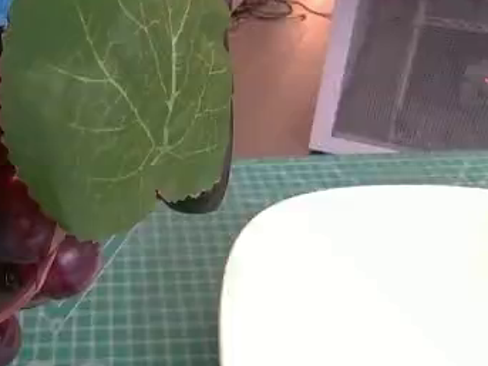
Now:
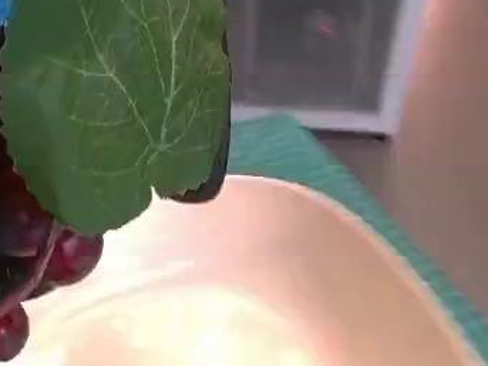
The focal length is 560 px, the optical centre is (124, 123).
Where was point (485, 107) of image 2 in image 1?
out of view
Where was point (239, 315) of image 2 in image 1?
out of view
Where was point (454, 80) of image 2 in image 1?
out of view
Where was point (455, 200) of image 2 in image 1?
out of view
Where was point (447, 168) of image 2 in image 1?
out of view
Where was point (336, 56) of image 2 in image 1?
out of view
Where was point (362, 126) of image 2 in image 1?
out of view
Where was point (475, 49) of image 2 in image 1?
out of view
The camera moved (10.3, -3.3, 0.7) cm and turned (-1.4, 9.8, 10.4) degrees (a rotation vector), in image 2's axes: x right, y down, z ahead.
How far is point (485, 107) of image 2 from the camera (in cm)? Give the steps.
Same point in image 1: out of view, so can't triangulate
Estimated depth ≈ 188.0 cm
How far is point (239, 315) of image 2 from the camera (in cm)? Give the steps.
Same point in image 1: out of view, so can't triangulate
Estimated depth ≈ 30.9 cm
